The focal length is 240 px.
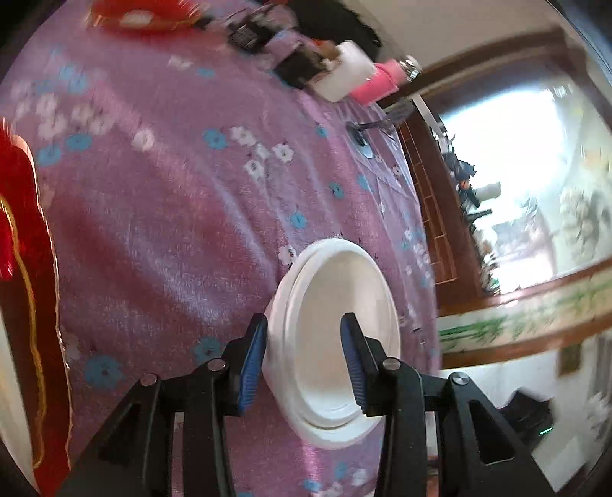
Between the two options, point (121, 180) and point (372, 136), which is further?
point (372, 136)

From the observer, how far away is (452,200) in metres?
0.912

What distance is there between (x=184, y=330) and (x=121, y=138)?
14.4 centimetres

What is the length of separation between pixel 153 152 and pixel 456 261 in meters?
1.095

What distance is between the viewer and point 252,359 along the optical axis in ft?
0.287

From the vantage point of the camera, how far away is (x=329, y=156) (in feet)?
0.968

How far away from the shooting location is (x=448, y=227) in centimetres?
92.5

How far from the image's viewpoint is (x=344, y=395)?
0.152 m

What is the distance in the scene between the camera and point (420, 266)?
441 millimetres

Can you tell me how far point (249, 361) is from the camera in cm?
8.5

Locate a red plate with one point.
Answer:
[26,267]

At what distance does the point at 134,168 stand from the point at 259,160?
0.117 meters

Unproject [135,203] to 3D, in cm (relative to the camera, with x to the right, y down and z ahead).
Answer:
(-11.0, -3.5, 12.0)

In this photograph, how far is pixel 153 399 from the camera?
0.177 ft

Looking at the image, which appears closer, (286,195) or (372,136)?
(286,195)

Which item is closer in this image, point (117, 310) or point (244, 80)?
point (117, 310)

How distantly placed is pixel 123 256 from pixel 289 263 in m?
0.133

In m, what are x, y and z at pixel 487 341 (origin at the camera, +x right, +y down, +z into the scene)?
(0.878, 0.407, 0.832)
